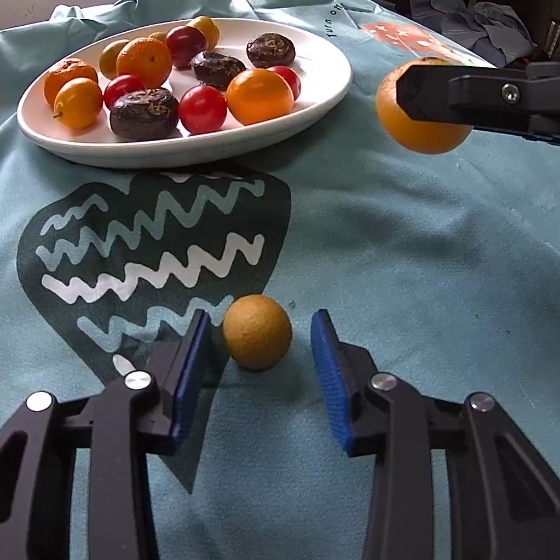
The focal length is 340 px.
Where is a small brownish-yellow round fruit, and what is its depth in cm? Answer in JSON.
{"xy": [257, 332], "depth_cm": 11.1}
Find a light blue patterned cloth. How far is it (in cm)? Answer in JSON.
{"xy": [424, 268], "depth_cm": 15.0}
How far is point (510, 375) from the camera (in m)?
0.111
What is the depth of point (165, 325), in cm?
12.9
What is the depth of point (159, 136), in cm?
18.3
